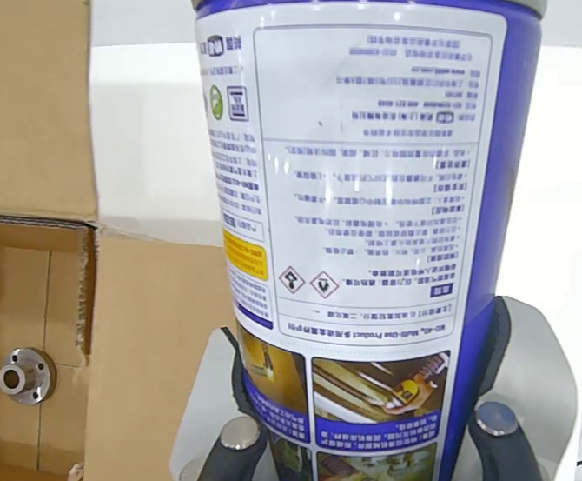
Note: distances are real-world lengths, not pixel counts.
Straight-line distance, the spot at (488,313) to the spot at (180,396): 0.179 metres.
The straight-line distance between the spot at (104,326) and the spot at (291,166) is 0.201 metres.
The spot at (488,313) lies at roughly 0.082 metres from the camera.
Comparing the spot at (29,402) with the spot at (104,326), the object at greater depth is the spot at (29,402).
